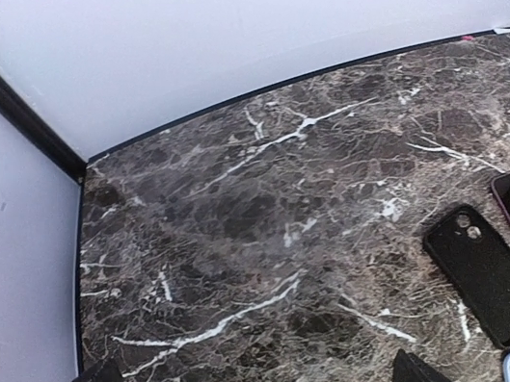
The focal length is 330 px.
**how far in front of the tool tip is the phone seen at column 494, row 283, along the approach
Measure in mm. Digits only.**
146

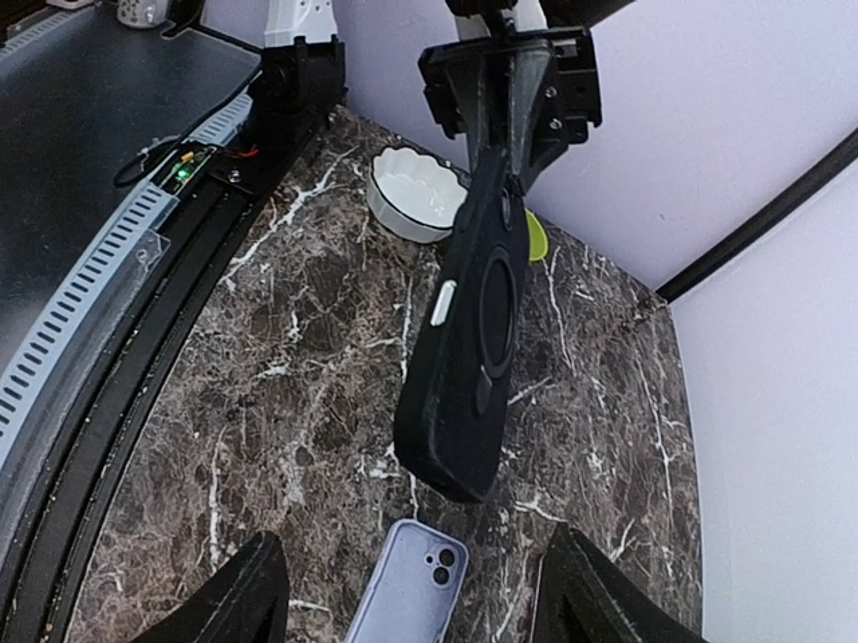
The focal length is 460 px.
**how far in front of the tool tip is the cased phone seen at column 409, row 599, along the approach
Measure in mm. Digits only.**
136

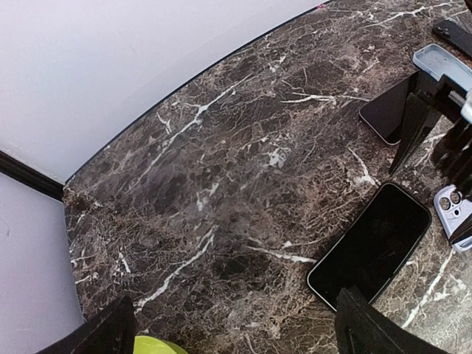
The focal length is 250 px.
**how far in front of the tool tip is the bare black phone seen at column 369, row 254, along the approach
Measure in mm. Digits only.**
113

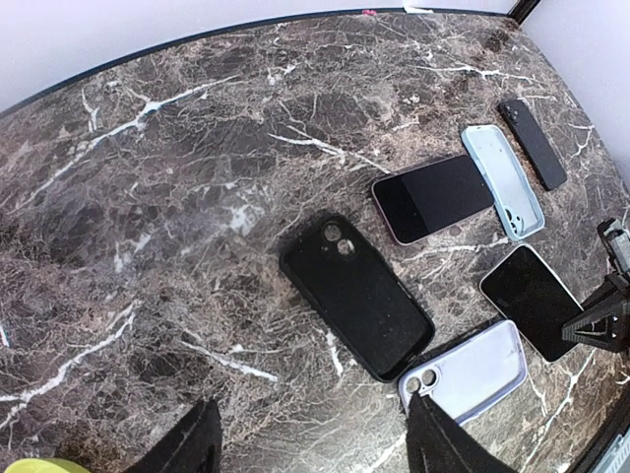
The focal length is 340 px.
**how far in front of the tool tip is the black phone case seen at column 352, row 290, along the approach
Measure in mm. Digits only.**
187

